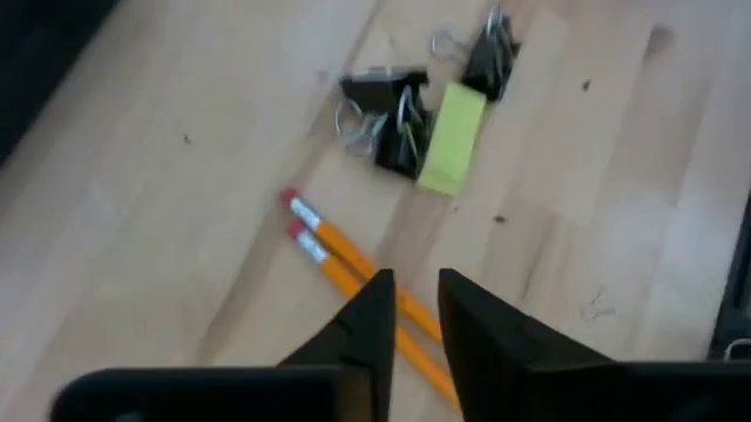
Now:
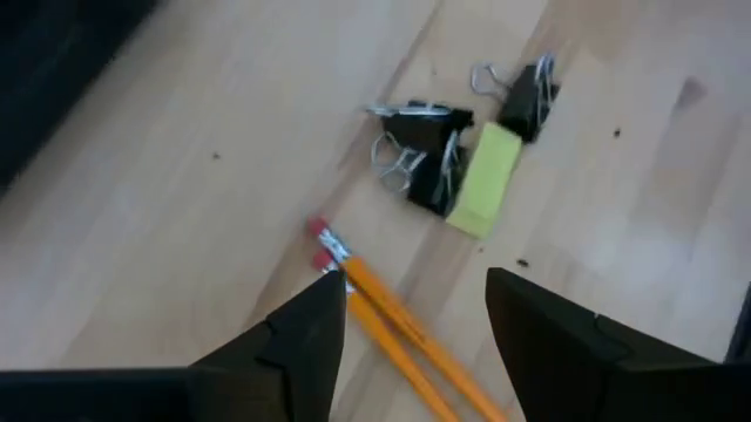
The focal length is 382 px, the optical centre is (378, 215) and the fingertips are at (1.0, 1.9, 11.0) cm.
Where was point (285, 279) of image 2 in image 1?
[264, 249]
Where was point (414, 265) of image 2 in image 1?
[390, 227]
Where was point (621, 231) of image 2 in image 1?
[599, 182]
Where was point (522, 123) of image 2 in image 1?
[483, 80]
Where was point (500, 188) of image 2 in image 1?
[468, 147]
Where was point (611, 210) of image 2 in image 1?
[588, 161]
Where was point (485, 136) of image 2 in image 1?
[448, 97]
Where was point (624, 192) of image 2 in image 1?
[600, 143]
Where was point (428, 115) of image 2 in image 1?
[389, 81]
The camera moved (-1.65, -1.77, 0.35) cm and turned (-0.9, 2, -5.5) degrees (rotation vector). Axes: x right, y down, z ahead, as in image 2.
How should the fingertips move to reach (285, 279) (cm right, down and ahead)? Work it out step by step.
Match in image 1: (264, 249)
Lens distortion: small
With the camera's turn undone = (264, 249) rotated by (0.9, -2, 5.5) degrees = (247, 231)
Parallax in y = 231 - 279 = -48 px
Pixels from centre = 231 - 215 = 16 px
Depth = (focal length · move down - pixels from centre · move ahead) / parallax = (382 · (-1.77) - 16 · 0.35) / (-48) = (-676.14 - 5.6) / (-48) = -681.74 / (-48) = 14.2 cm
Right of the camera = (x - centre x) · depth / focal length = (285 - 378) · 14.2 / 382 = -3.5 cm
Down from the camera = (y - centre y) · depth / focal length = (279 - 215) · 14.2 / 382 = 2.4 cm
From the fingertips = (right, down, depth) - fingertips = (-3.5, 2.4, 14.2) - (1.0, 1.9, 11.0) = (-4.5, 0.5, 3.2) cm
Would the fingertips close on that exact spot? no
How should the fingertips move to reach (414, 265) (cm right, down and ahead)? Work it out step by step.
Match in image 1: (390, 227)
Lens distortion: small
With the camera's turn undone = (390, 227) rotated by (0.9, -2, 5.5) degrees = (376, 221)
Parallax in y = 221 - 265 = -44 px
Pixels from centre = 221 - 215 = 6 px
Depth = (focal length · move down - pixels from centre · move ahead) / parallax = (382 · (-1.77) - 6 · 0.35) / (-44) = (-676.14 - 2.1) / (-44) = -678.24 / (-44) = 15.4 cm
Right of the camera = (x - centre x) · depth / focal length = (414 - 378) · 15.4 / 382 = 1.5 cm
Down from the camera = (y - centre y) · depth / focal length = (265 - 215) · 15.4 / 382 = 2.0 cm
From the fingertips = (right, down, depth) - fingertips = (1.5, 2.0, 15.4) - (1.0, 1.9, 11.0) = (0.5, 0.1, 4.4) cm
Would the fingertips close on that exact spot? no
